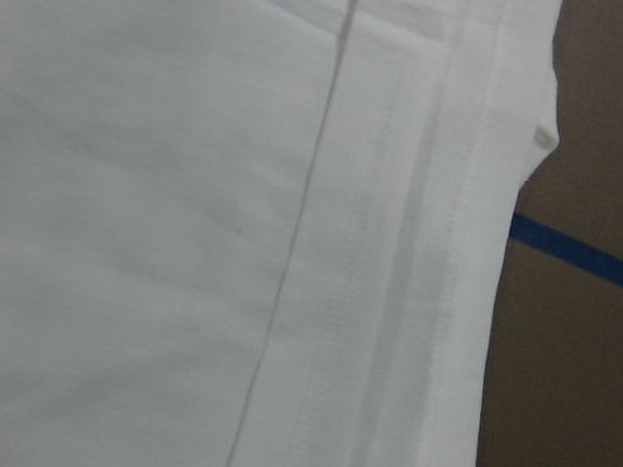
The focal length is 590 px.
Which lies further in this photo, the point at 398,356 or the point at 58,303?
the point at 398,356

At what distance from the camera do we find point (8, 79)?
0.583ft

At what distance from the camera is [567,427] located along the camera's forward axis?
0.217m

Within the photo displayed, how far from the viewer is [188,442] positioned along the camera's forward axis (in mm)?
181

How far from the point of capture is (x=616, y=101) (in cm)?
23.4

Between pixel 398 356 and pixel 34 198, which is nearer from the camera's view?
pixel 34 198

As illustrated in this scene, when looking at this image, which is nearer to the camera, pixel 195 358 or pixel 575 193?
pixel 195 358

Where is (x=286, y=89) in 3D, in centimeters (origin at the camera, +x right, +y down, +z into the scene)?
(-0.8, -4.9, 19.6)

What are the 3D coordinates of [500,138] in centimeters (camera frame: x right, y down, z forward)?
(6.9, -3.5, 21.4)

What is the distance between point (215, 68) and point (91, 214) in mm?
62

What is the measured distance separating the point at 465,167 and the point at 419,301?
0.051m

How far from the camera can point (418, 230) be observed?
203 millimetres

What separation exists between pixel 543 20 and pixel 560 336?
0.120m

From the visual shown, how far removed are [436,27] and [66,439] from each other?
184 mm

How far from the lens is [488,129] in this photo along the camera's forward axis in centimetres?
21.3

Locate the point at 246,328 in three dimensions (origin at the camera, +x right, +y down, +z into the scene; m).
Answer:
(-0.021, 0.030, 0.187)

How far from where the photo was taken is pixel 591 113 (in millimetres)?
231

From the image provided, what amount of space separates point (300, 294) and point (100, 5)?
0.370 ft

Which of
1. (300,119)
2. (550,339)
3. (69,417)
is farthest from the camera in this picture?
(550,339)

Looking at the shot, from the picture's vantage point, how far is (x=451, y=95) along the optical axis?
210 millimetres

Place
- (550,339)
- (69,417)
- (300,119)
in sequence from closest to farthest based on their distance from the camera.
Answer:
(69,417), (300,119), (550,339)

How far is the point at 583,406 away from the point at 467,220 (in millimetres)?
83

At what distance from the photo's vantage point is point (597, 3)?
0.772 ft
